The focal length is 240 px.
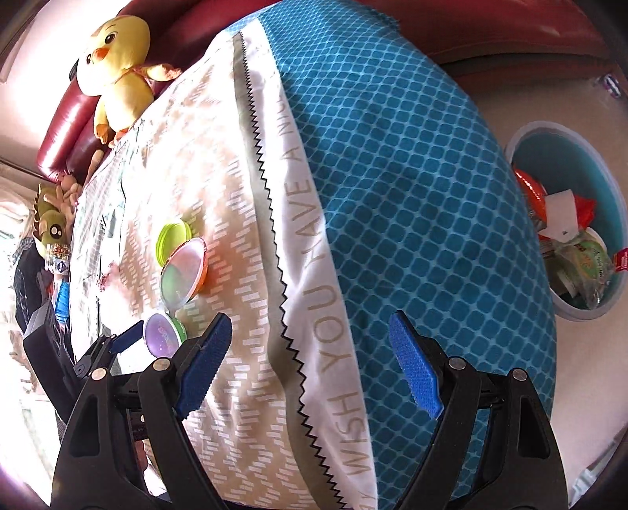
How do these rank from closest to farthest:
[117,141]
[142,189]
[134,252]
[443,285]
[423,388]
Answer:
1. [423,388]
2. [443,285]
3. [134,252]
4. [142,189]
5. [117,141]

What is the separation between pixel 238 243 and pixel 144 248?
0.568 feet

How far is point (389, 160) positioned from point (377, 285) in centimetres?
9.0

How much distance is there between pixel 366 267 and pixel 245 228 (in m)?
0.107

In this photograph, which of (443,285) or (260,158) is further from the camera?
(260,158)

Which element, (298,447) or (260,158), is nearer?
(298,447)

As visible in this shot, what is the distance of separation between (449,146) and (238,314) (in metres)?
0.203

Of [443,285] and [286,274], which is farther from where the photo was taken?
[286,274]

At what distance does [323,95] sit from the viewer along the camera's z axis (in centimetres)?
18.9

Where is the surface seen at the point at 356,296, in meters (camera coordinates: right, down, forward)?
(0.029, 0.027, 0.146)

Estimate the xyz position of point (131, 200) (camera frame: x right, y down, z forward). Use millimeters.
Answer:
(-303, -90, 319)

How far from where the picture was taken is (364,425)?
0.123 m

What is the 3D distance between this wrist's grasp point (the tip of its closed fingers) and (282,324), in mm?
31

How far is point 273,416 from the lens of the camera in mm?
150

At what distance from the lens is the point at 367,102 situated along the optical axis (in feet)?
0.552

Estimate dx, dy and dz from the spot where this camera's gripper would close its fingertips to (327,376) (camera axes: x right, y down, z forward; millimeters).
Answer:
(9, 40, 8)

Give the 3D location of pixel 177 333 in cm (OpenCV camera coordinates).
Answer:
(-11.4, 6.9, 17.6)

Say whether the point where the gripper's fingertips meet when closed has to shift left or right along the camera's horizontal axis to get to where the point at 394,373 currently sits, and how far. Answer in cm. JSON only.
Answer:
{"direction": "right", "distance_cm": 5.1}

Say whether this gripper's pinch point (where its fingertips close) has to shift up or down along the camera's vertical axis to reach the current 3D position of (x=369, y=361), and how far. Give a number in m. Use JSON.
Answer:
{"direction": "down", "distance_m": 0.030}

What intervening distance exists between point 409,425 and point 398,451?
0.068 ft

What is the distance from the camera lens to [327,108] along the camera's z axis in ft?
0.606

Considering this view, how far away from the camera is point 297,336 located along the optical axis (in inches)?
5.81

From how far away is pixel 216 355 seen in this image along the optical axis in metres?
0.092

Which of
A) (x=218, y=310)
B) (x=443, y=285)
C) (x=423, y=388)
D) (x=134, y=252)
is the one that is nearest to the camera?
(x=423, y=388)

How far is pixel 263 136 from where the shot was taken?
8.02 inches

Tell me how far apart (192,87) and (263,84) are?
213 millimetres

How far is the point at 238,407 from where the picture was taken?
0.164m
